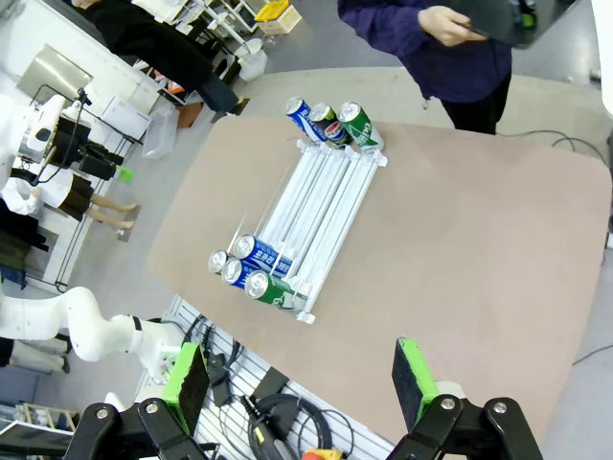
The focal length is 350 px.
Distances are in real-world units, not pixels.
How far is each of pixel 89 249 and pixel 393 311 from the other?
13.504 feet

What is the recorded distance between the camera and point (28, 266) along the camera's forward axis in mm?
3334

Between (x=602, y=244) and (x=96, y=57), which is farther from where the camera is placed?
(x=96, y=57)

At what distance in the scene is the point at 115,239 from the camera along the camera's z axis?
327.3 cm

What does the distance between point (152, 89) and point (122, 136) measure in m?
0.70

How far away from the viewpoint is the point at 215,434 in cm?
88.2

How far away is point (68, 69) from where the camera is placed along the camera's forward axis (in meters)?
3.01

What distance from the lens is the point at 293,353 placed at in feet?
2.23

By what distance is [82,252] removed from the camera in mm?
3750

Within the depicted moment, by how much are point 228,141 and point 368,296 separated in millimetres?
716

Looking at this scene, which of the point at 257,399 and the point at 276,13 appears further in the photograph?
the point at 276,13

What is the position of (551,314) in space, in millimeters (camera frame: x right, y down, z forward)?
(384, 121, 448)

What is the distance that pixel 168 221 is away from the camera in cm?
111.3

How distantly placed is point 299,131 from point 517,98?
134.0cm

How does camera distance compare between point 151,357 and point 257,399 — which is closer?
point 257,399

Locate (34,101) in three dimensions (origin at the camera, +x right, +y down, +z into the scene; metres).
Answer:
(-3.072, -1.545, 2.858)

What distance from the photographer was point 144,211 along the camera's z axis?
3.07 m
